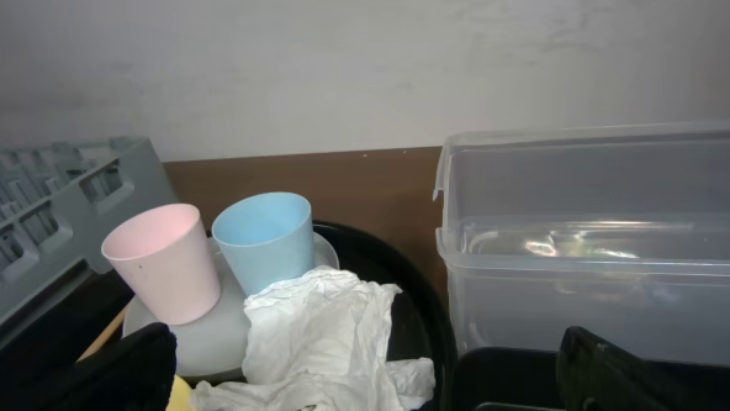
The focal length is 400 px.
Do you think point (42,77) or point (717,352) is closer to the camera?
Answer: point (717,352)
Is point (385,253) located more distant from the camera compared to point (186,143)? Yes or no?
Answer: no
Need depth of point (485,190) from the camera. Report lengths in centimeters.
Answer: 38.8 cm
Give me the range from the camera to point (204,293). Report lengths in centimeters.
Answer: 34.0 cm
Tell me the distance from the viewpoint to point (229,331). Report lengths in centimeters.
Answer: 33.3 cm
